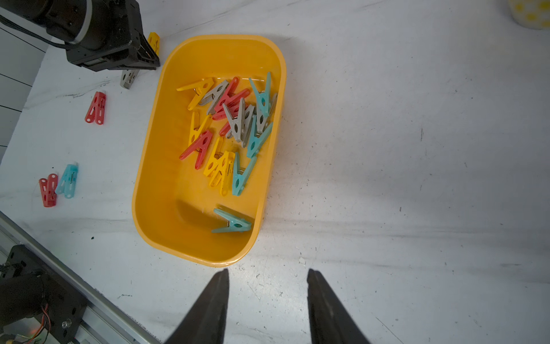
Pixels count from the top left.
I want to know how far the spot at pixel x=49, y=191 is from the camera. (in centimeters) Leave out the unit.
35.3

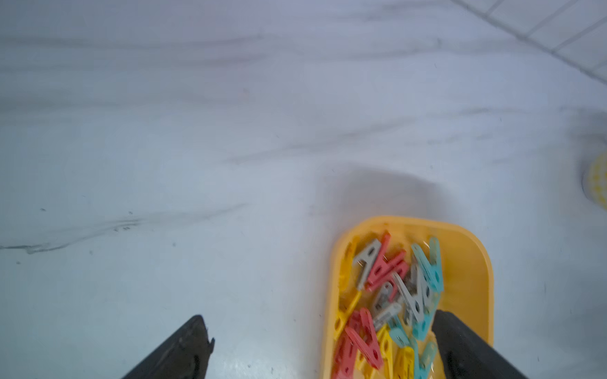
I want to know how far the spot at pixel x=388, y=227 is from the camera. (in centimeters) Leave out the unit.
23.9

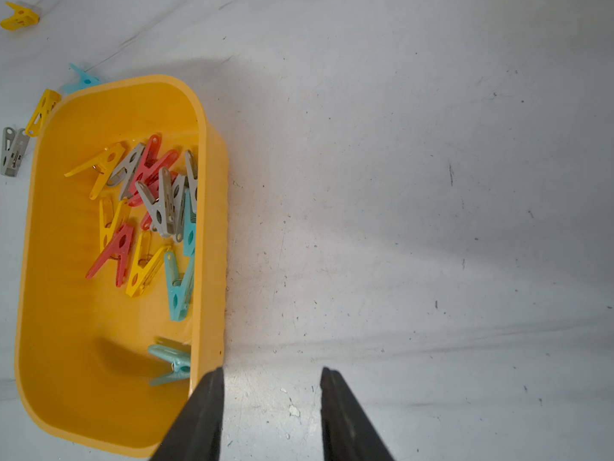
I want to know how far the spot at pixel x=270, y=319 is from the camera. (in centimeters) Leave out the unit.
23.5

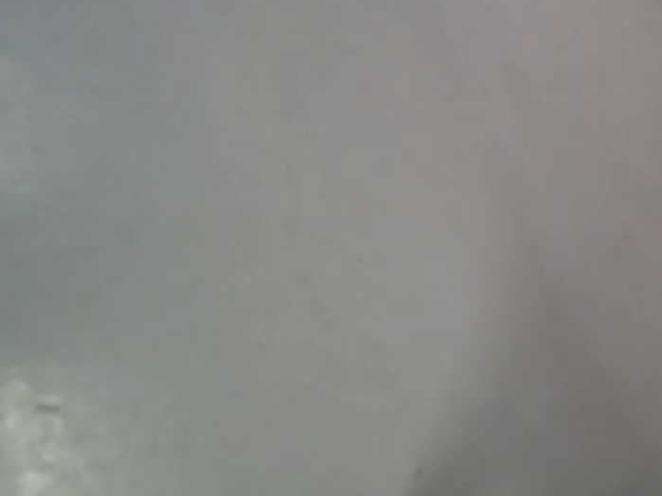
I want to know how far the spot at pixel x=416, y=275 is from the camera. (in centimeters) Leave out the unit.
9.3

